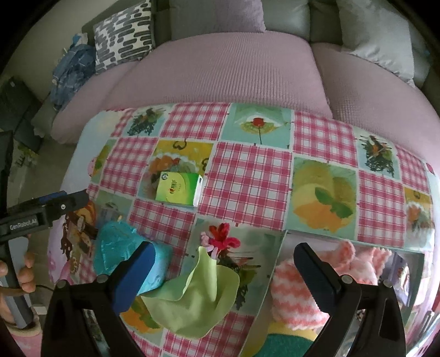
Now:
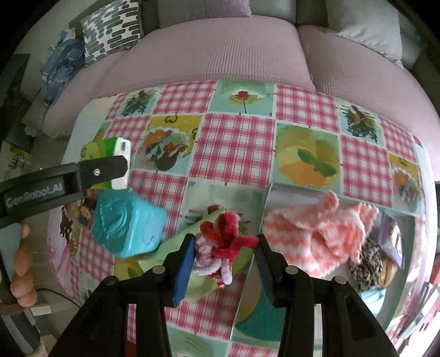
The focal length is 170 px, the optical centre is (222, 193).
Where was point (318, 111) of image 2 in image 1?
[336, 142]
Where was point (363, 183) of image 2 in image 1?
[378, 223]
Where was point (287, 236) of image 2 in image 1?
[299, 286]
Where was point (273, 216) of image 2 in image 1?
[286, 265]
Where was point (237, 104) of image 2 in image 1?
[252, 133]
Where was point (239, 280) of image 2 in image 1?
[244, 322]
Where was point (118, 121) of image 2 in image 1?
[123, 140]
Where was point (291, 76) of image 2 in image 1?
[308, 100]
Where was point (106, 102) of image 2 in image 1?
[112, 116]
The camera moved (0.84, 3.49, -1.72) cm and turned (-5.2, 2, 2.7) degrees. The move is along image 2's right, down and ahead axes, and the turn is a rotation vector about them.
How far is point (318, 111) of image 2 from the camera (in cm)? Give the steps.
Match in image 1: (336, 142)
Lens distortion: too large to triangulate
Depth by eye ≈ 24.9 cm
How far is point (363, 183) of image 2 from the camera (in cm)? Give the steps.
Match in image 1: (378, 223)
Lens distortion: too large to triangulate
Depth by eye ≈ 21.0 cm
